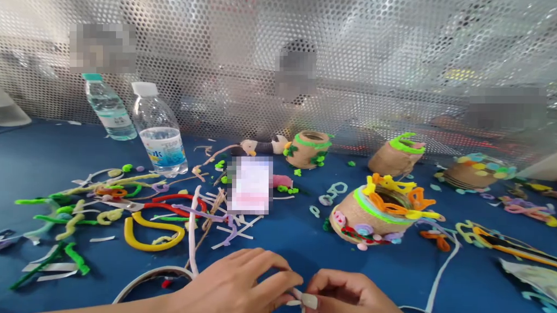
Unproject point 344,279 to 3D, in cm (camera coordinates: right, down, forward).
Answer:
(7.2, 17.8, 18.8)

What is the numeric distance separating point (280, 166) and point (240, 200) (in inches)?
7.14

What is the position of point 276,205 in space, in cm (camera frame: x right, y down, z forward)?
(-0.6, 13.3, 35.4)

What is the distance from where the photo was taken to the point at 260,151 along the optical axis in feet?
1.69

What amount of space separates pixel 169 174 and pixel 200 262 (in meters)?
0.27

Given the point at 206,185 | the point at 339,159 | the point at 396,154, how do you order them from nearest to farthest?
the point at 206,185
the point at 396,154
the point at 339,159

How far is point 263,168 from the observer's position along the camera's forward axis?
38.6 cm

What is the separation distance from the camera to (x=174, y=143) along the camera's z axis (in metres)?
0.31

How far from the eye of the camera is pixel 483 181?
49.4cm

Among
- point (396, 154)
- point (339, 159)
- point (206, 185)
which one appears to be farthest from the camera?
point (339, 159)

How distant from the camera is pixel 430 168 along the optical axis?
627 mm

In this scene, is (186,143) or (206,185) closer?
(206,185)

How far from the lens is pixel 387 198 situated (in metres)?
0.30

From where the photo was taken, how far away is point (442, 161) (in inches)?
27.06

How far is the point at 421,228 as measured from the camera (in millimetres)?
359

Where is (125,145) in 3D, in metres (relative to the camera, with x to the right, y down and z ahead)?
(-0.436, -0.043, 0.460)

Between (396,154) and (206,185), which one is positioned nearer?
(206,185)

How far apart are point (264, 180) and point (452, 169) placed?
0.55 meters

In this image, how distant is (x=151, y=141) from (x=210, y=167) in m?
0.16

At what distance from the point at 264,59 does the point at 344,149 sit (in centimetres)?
875.4

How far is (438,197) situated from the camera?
49.1cm

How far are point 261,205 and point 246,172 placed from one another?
101 mm

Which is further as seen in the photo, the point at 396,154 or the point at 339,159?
the point at 339,159
